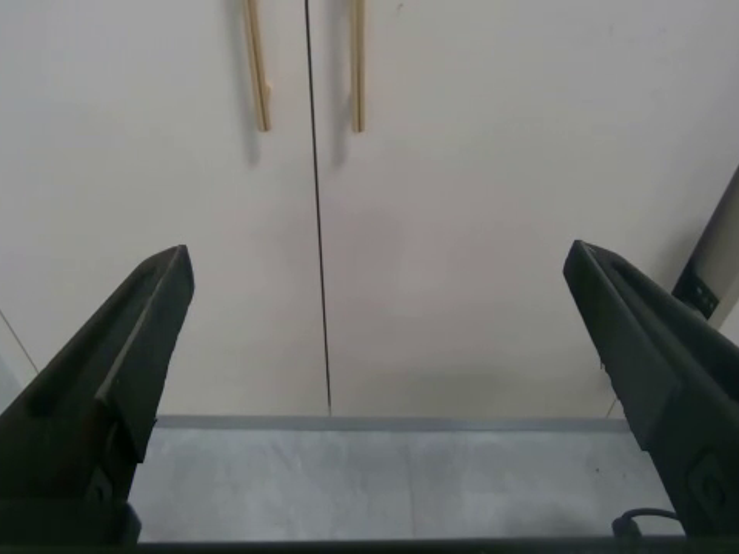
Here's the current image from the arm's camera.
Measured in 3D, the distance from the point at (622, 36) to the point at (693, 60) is 6.9 cm.
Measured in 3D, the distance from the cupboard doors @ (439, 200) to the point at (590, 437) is 54.6 cm.
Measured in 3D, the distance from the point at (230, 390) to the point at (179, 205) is 30.8 cm.
